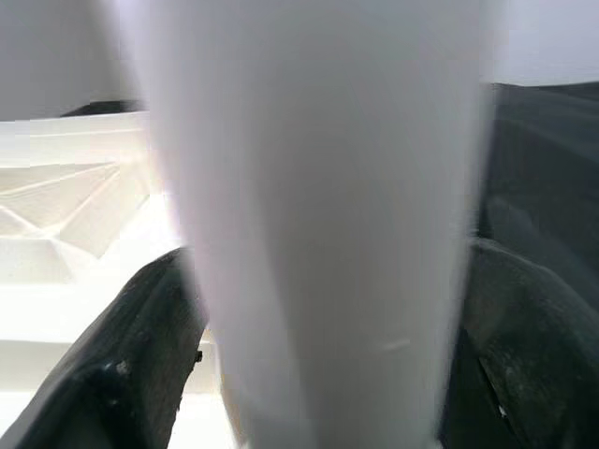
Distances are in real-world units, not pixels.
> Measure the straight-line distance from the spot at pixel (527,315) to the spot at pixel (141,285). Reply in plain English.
70 mm or so.
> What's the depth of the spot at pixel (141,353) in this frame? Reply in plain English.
61 mm, roughly.
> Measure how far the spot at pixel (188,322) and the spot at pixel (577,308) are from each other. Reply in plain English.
Straight line: 69 mm.
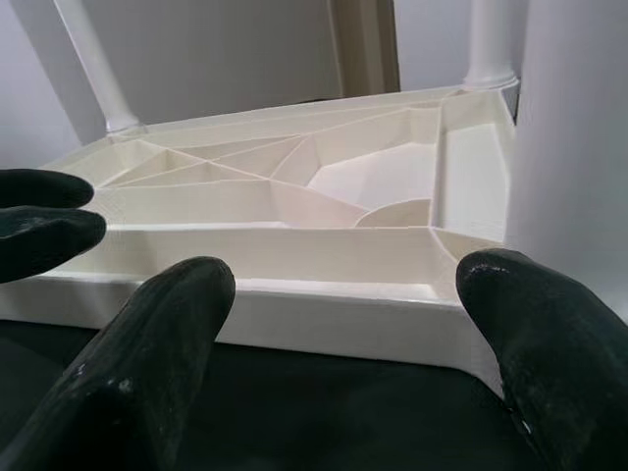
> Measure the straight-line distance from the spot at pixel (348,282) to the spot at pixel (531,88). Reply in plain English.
94 mm or so.
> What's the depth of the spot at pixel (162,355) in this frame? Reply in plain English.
64 mm, roughly.
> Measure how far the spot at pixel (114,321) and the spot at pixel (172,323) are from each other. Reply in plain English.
Straight line: 10 mm.
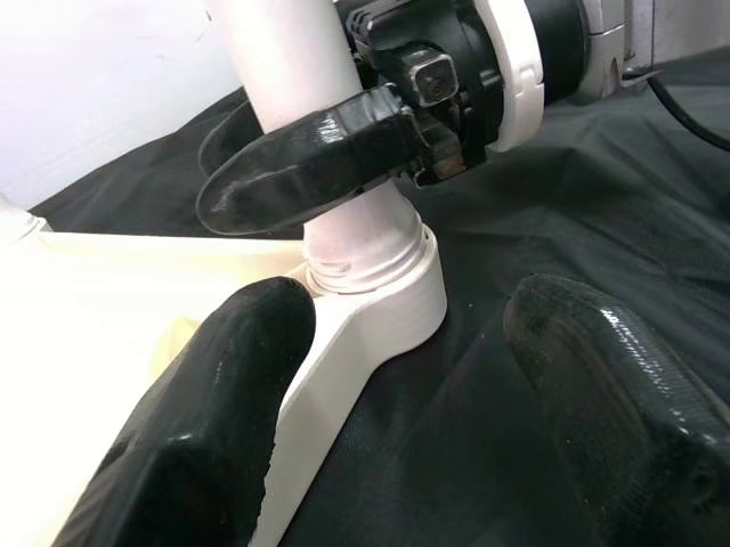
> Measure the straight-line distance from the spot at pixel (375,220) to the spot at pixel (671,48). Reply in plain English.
107 mm or so.
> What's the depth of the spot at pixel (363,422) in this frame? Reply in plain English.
181 mm, roughly.
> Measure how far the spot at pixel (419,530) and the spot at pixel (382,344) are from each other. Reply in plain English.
Straight line: 68 mm.
